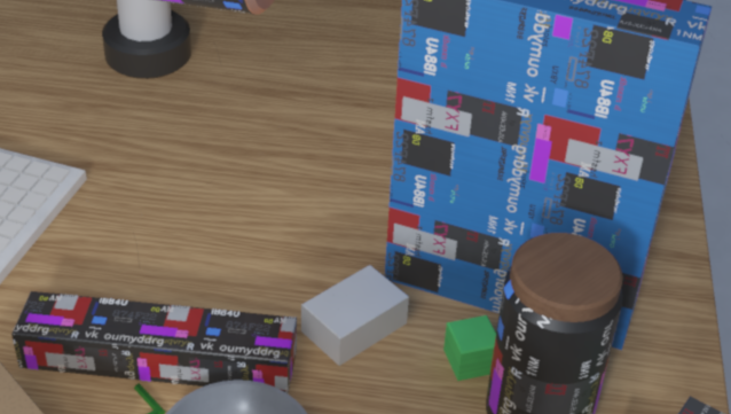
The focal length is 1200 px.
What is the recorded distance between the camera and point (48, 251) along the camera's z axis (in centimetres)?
99.2

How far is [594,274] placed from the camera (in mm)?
780

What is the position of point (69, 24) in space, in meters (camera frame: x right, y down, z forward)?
(-0.310, -0.191, 1.250)

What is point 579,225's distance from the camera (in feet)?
2.856

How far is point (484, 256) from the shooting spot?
36.37 inches

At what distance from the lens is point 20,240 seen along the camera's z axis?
0.981 m

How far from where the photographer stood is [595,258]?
79.1 centimetres

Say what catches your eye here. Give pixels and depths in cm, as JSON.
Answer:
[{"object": "box", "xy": [154, 341], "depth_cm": 87.1}, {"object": "jar", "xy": [552, 341], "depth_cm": 77.4}]

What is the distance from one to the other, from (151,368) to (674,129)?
0.409 meters

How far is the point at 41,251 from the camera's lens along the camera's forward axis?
3.253 feet

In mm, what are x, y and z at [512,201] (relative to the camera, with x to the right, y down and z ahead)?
(108, -4, 880)

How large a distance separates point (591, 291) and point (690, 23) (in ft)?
0.601

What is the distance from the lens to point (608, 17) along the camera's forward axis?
2.521 feet
